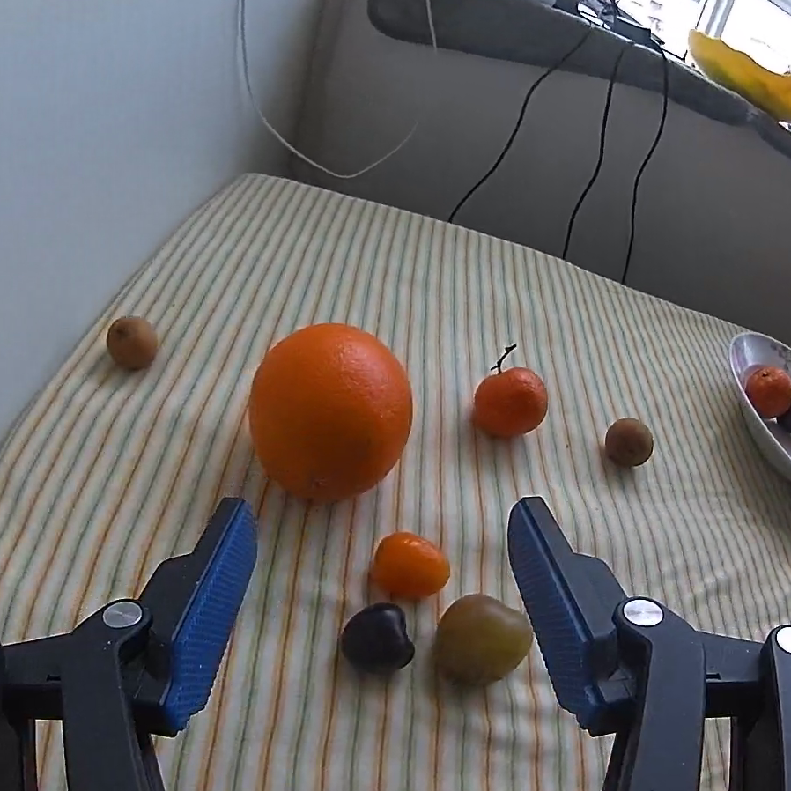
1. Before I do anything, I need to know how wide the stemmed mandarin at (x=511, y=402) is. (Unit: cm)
It measures about 3.5 cm.
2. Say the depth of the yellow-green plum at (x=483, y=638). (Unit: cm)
16.0 cm from the camera.
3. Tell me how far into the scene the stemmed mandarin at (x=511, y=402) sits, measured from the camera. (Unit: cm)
24.9 cm, roughly.
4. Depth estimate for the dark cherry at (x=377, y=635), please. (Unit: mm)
The dark cherry at (x=377, y=635) sits about 159 mm away.
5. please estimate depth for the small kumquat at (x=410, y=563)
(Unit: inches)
It's roughly 7.2 in from the lens.
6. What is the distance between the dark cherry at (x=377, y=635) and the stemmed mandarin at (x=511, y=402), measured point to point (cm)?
Around 13.0 cm.
